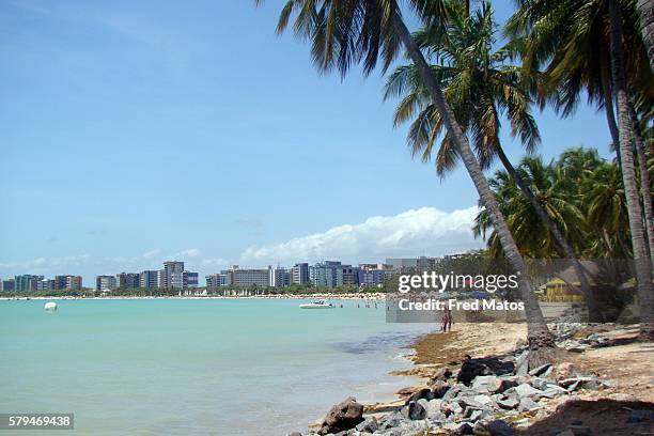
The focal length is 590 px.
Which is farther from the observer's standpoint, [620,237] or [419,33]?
[620,237]

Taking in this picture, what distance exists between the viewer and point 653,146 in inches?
941

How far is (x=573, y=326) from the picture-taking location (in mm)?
21469

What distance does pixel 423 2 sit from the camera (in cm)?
1302

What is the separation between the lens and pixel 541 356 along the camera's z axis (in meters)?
11.9

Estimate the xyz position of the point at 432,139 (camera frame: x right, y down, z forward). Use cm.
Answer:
(345, -257, 1938)

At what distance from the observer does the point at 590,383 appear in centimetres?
900

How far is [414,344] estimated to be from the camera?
28.8m

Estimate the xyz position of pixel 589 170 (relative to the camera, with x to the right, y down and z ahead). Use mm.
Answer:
(16207, -2938, 36531)

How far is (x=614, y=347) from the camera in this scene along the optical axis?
13328mm

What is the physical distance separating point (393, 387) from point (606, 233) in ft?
81.7

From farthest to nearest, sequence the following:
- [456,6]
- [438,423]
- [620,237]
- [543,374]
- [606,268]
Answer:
[620,237], [606,268], [456,6], [543,374], [438,423]

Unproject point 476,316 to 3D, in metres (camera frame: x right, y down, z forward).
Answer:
(9.78, 6.48, 38.78)

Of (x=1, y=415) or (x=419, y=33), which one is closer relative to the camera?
(x=1, y=415)

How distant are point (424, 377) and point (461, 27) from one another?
10749 millimetres

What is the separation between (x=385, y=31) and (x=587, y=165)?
29.4 metres

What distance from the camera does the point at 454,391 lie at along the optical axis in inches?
423

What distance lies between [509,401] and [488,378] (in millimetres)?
2341

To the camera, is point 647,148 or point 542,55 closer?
point 542,55

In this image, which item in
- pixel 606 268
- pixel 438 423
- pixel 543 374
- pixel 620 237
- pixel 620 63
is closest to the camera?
pixel 438 423

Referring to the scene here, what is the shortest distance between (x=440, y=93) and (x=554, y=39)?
208 inches

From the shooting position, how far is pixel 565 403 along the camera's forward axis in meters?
7.88

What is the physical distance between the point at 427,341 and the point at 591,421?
2208cm
